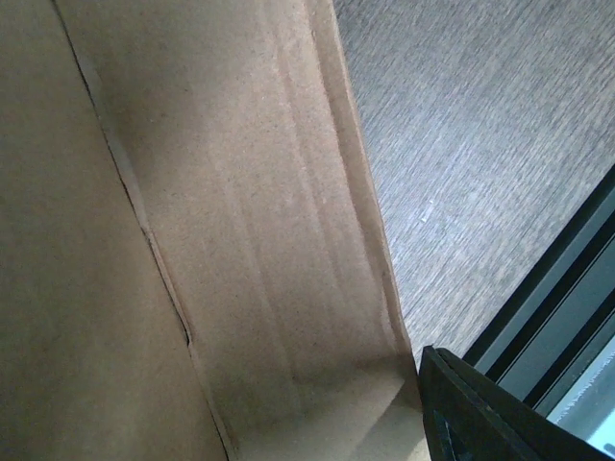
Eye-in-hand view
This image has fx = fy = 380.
Can you tell how far the spot at pixel (194, 376) is from the camera?
Answer:
About 8 centimeters
What is the distance between the camera and the spot at pixel (392, 332)?
Answer:
About 9 centimeters
What is the distance between the camera and the spot at pixel (593, 337)?
Answer:
About 20 centimeters
Is the spot at pixel (259, 154) at less than 4 centimeters from the camera? Write 1 for yes and 0 for no.
Answer:
0
